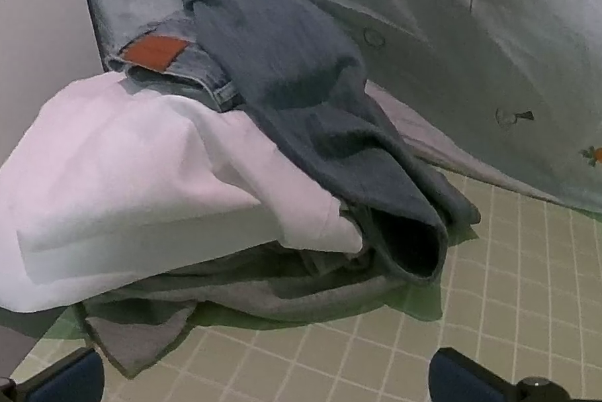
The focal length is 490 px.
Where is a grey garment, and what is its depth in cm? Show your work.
Pixel: (139, 320)
Endpoints: (96, 340), (379, 258)
Size in pixels = √((379 − 96)² + (340 − 258)²) = 295 px
True size ≈ 26.0 cm
Distance = focal length × true size ÷ size in pixels = 490 × 26.0 ÷ 295 = 43.2 cm
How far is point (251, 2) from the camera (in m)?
0.458
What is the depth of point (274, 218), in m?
0.387
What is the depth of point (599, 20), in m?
0.401
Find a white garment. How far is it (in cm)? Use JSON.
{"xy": [125, 185], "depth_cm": 37.4}
